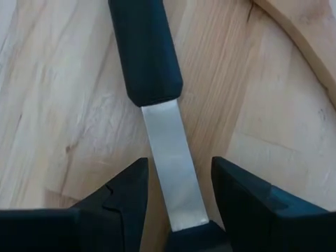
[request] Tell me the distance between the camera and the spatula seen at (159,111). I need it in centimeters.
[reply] 10.8 cm
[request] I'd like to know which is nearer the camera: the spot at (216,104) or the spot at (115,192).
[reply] the spot at (115,192)
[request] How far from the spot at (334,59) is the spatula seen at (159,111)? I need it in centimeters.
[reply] 8.9 cm
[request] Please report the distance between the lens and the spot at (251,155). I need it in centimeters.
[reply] 11.7 cm
